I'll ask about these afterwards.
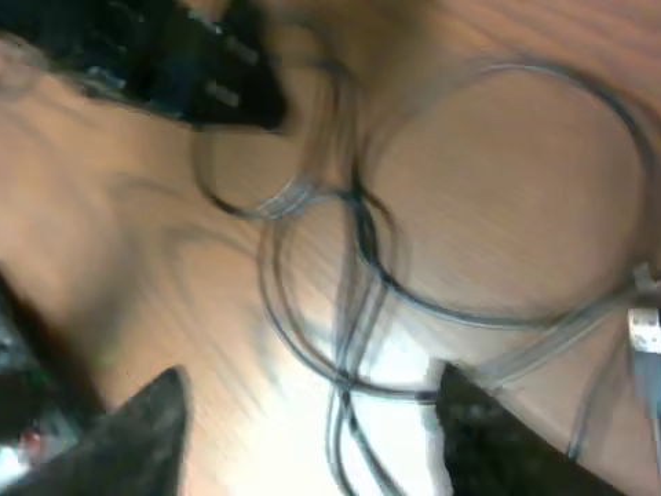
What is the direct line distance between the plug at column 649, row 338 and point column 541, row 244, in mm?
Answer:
63 mm.
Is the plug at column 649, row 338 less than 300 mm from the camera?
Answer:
Yes.
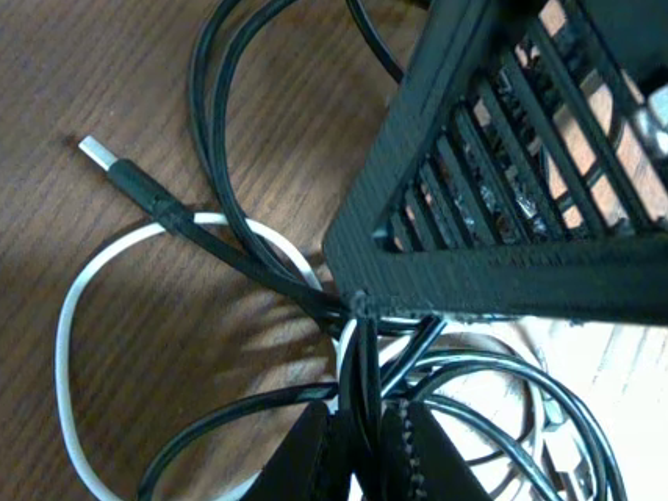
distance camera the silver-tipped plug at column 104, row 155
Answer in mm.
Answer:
154 mm.
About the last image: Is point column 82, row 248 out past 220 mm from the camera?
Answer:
No.
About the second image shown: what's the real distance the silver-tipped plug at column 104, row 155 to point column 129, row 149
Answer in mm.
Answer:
8 mm.
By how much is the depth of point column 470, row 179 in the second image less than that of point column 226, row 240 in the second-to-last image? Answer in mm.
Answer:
268 mm.
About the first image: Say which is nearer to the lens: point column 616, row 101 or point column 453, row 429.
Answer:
Point column 453, row 429.
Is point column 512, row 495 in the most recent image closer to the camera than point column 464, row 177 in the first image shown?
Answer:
Yes.
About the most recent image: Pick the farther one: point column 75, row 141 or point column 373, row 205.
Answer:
Point column 75, row 141.
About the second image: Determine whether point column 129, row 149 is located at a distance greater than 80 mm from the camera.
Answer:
Yes.
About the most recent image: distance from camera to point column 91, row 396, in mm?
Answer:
147 mm.
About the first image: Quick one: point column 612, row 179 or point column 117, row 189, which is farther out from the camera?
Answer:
Point column 117, row 189.
